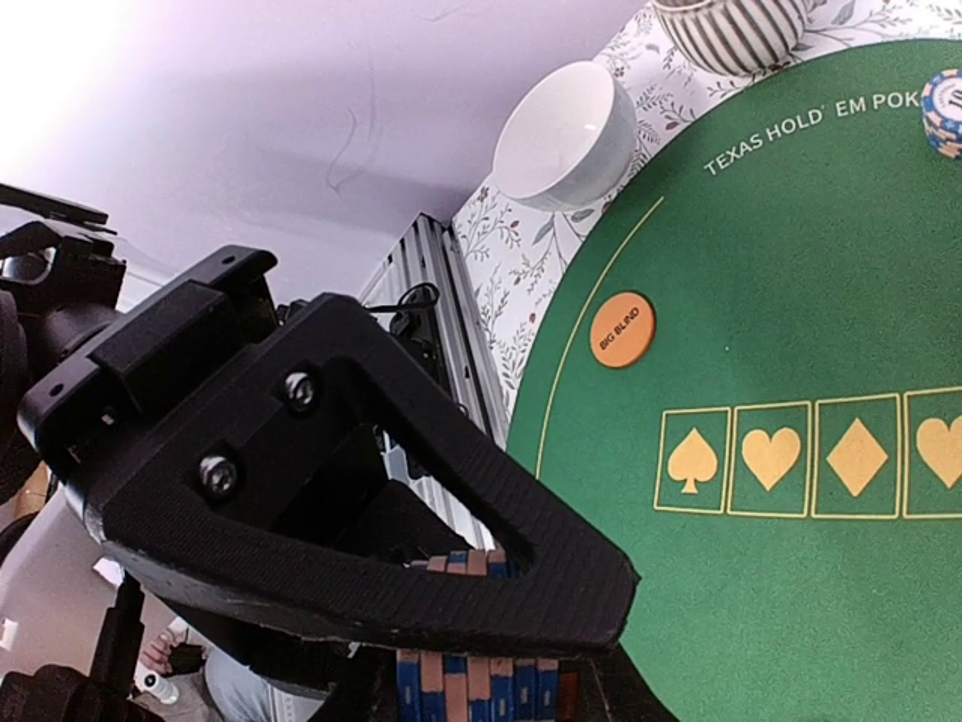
**Would the striped cup survive a crop that discards everything to the right of the gripper?**
no

**Suppose the striped cup and a cup placed at the exact middle of the image trade positions. Which way does the cup travel, left or right?**
right

